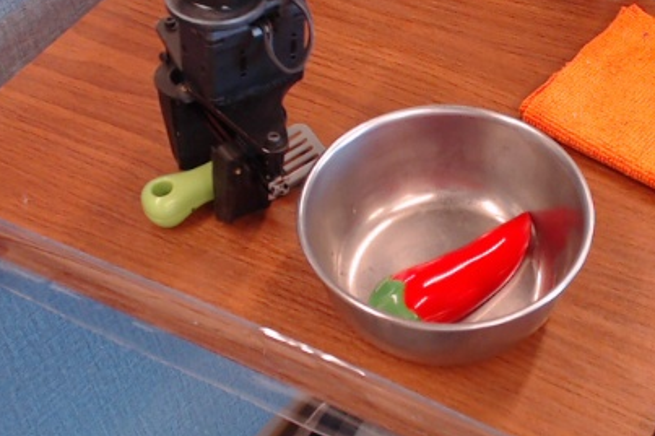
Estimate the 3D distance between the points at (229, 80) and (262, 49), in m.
0.019
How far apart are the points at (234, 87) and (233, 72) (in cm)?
0.8
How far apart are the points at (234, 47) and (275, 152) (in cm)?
4.6
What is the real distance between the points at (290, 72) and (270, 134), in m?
0.037
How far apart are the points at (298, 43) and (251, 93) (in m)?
0.029
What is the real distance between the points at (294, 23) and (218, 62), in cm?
3.6
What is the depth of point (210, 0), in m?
0.385
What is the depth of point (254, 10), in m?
0.390
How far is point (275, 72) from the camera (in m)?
0.424
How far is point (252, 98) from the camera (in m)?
0.420
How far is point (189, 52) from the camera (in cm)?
41.3
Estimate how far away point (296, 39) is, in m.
0.420
